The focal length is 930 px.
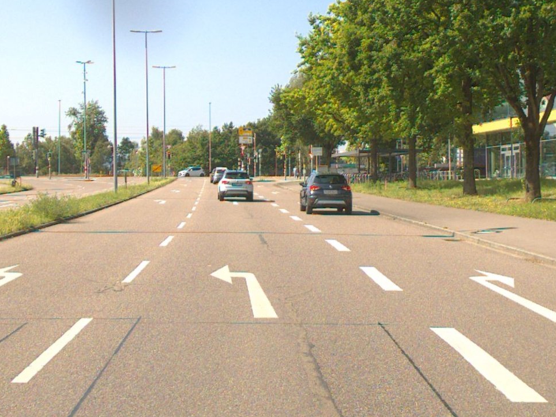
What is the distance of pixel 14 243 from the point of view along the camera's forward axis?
18.8 metres

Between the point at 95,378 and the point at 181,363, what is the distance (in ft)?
2.28

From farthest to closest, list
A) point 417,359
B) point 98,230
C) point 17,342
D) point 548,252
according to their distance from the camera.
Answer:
point 98,230 → point 548,252 → point 17,342 → point 417,359

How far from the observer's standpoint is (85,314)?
9.73 m

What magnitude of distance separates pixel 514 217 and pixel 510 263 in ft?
36.2

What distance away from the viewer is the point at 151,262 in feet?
50.0

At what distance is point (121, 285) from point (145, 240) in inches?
304

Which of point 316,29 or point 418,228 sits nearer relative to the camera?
point 418,228

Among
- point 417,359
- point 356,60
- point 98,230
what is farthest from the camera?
point 356,60

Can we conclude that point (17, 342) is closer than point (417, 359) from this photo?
No

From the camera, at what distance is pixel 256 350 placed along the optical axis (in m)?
7.75

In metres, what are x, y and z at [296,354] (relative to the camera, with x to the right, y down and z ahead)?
(0.15, 1.13, 7.66)

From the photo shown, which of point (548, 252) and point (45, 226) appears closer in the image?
point (548, 252)

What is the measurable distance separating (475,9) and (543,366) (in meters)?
29.2

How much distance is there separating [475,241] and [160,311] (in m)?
12.1

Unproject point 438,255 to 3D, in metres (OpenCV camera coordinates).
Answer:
(2.93, 0.82, 16.99)

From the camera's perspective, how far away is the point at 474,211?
30819mm

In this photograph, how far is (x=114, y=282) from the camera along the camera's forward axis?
1249cm

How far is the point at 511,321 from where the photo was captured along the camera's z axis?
9.57 m

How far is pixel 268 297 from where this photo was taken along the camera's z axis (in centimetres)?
1106

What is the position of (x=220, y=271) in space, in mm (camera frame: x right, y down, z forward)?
(-850, 885, 13909)

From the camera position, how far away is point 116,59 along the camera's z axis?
165 feet

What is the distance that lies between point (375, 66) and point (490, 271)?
92.8ft
